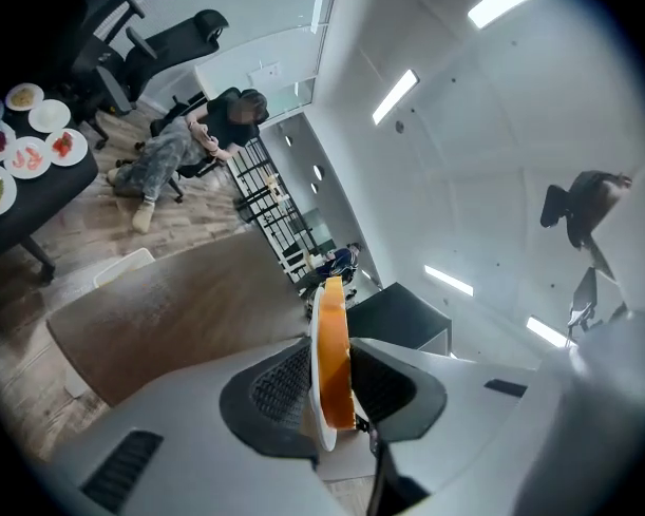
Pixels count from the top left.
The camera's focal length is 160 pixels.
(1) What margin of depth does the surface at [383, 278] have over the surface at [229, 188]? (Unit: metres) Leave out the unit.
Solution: 1.67
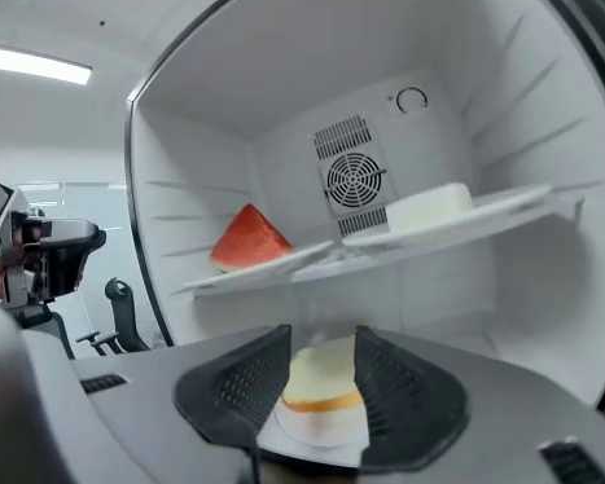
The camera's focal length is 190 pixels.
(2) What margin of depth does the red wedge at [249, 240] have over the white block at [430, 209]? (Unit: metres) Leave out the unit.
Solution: 0.08
